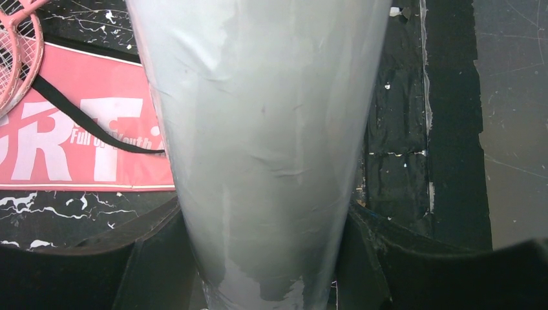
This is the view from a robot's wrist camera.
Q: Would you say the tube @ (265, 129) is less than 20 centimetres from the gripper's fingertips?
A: Yes
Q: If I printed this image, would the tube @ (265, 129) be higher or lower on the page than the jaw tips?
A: Higher
